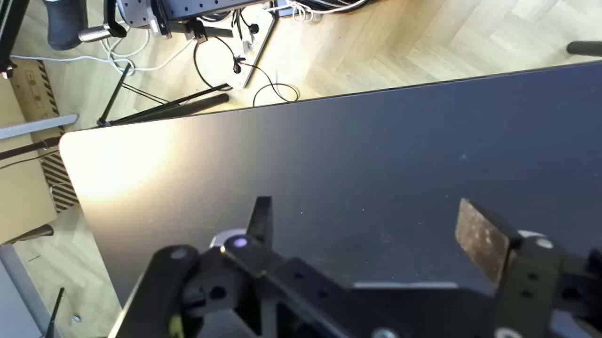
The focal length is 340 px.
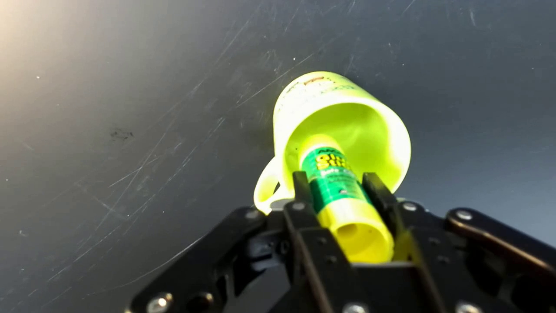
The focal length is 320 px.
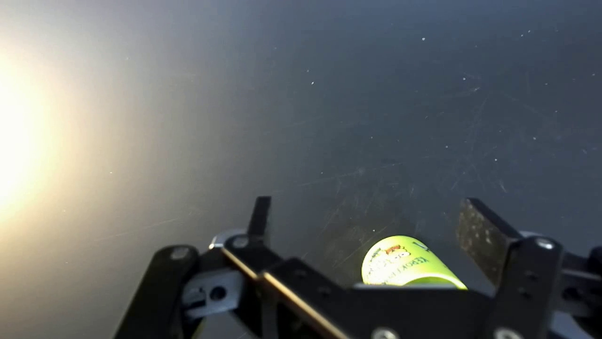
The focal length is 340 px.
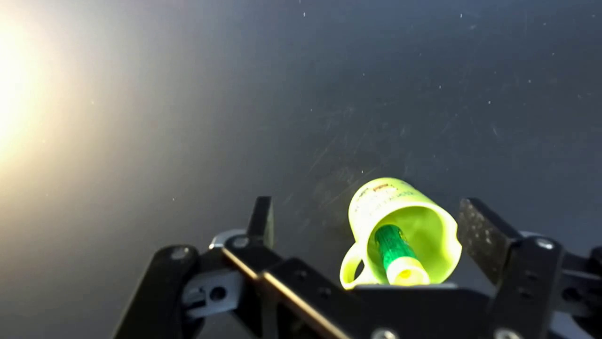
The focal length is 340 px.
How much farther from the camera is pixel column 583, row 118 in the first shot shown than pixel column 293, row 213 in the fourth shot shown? 0.10 m
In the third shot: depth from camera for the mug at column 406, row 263 0.32 m
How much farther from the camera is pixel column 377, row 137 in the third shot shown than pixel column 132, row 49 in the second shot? 0.11 m
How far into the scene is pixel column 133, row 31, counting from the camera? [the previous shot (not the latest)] 0.35 m
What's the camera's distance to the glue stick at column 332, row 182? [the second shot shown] 0.15 m
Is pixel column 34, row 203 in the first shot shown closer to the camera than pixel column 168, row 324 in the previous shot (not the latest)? No
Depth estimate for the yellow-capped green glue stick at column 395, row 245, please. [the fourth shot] 0.31 m
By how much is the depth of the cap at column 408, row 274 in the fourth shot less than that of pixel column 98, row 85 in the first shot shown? 1.60 m
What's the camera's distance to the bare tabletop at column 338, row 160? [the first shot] 0.62 m
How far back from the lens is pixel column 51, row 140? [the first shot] 1.85 m
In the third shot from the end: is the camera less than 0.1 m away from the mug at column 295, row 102 No
